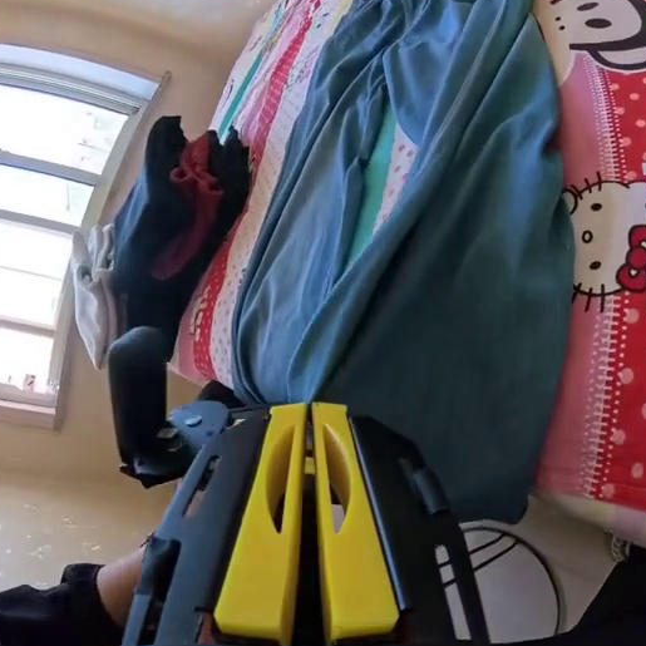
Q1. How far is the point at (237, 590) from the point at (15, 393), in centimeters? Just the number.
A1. 191

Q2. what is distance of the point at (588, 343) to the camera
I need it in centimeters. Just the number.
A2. 16

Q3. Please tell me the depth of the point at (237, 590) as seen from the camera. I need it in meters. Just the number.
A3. 0.05

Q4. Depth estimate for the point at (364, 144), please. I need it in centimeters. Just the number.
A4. 41

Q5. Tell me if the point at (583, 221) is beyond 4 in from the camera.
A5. Yep.

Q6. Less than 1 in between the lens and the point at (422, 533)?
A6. Nope.

